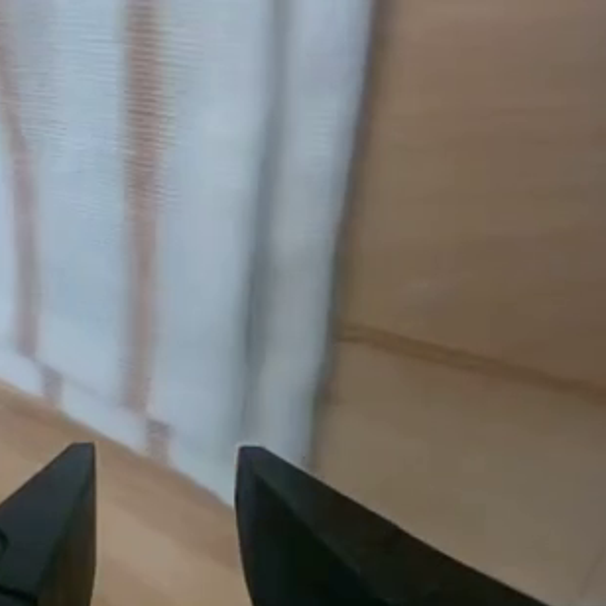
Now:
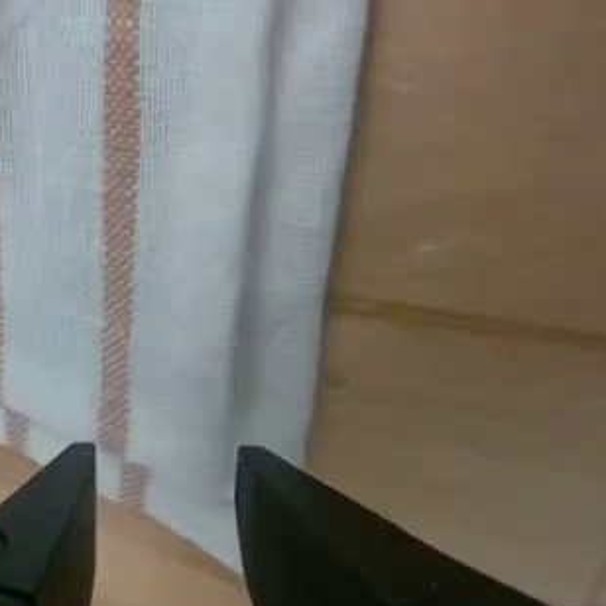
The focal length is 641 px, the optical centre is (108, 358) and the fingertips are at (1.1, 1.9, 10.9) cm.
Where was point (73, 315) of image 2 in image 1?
[101, 277]
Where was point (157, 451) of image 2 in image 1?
[177, 410]
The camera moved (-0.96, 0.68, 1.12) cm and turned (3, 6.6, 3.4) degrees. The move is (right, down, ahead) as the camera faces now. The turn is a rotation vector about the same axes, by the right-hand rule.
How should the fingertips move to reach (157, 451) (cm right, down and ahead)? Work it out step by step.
In image 1: (177, 410)
Lens distortion: small
Corrected for the turn = (177, 410) rotated by (-3, -6.6, -3.4) degrees = (107, 442)
Parallax in x = 107 - 157 = -50 px
Pixels from centre = 107 - 108 = -1 px
Depth = (focal length × move right - pixels from centre × move ahead) / parallax = (641 × (-0.96) - (-1) × 1.12) / (-50) = (-615.36 - (-1.12)) / (-50) = -614.24 / (-50) = 12.3 cm
Right of the camera = (x - centre x) × depth / focal length = (157 - 108) × 12.3 / 641 = 0.9 cm
Down from the camera = (y - centre y) × depth / focal length = (451 - 358) × 12.3 / 641 = 1.8 cm
From the fingertips = (right, down, depth) - fingertips = (0.9, 1.8, 12.3) - (1.1, 1.9, 10.9) = (-0.2, -0.1, 1.4) cm
Would closing now pinch that exact spot? maybe
